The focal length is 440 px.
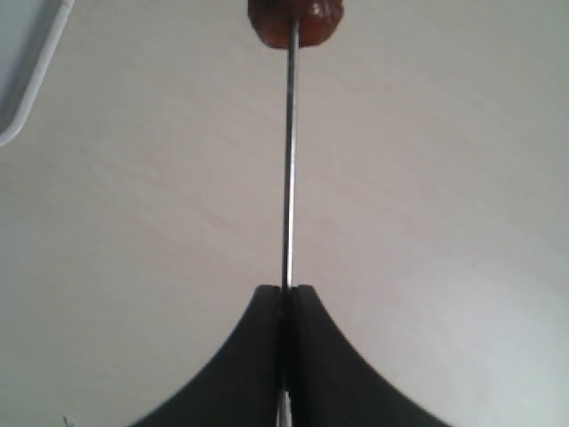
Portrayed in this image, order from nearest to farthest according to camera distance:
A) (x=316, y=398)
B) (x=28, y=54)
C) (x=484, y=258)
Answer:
(x=316, y=398) < (x=28, y=54) < (x=484, y=258)

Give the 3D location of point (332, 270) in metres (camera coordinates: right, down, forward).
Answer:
(0.039, 0.059, 0.351)

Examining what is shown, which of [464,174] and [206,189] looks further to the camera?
[464,174]

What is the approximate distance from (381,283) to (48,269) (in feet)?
0.812

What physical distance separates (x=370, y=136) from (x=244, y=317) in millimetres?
297

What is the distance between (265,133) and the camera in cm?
34.3

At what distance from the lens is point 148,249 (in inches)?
12.19

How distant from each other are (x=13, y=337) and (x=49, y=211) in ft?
0.270

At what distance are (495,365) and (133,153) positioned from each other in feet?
1.159

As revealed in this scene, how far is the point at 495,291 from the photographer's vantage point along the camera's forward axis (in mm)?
398

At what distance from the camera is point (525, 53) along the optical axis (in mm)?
434

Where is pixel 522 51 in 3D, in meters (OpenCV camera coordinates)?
(0.233, -0.142, 0.432)

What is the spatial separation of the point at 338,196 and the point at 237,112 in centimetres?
10.5

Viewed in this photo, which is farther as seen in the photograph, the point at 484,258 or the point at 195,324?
the point at 484,258

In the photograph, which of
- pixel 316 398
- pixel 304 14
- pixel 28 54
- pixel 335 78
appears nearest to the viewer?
pixel 316 398

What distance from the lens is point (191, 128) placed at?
12.82 inches

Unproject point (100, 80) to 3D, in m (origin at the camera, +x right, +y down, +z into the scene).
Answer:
(-0.127, -0.081, 0.309)

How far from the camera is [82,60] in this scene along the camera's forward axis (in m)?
0.306

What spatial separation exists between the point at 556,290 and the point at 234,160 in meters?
0.329

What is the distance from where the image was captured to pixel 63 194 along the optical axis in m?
0.296

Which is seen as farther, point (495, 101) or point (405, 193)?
point (495, 101)

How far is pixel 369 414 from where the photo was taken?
0.208ft

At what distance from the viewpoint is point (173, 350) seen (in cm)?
30.9
